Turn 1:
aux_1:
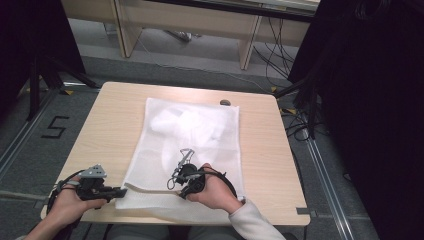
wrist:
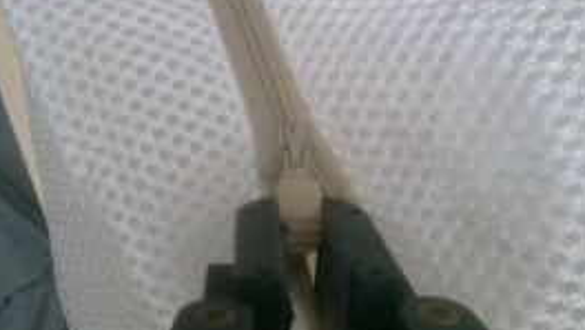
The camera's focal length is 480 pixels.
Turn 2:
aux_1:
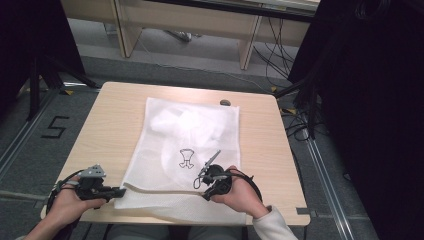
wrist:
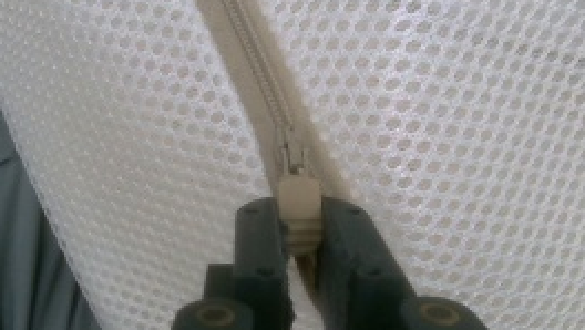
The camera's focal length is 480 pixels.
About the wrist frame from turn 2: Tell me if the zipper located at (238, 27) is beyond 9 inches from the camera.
No.
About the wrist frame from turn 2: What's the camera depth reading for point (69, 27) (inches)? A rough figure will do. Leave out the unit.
4
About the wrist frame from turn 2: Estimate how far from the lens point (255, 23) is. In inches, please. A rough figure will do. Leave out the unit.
5
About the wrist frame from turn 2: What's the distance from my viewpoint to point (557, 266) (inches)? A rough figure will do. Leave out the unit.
6
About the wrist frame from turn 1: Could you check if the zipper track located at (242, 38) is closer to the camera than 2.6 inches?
No.
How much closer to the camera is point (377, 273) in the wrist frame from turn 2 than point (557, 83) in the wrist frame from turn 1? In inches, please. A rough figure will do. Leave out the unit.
2
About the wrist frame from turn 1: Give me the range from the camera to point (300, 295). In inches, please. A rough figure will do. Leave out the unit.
4
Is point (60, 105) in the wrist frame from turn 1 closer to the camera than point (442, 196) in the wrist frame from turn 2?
Yes.
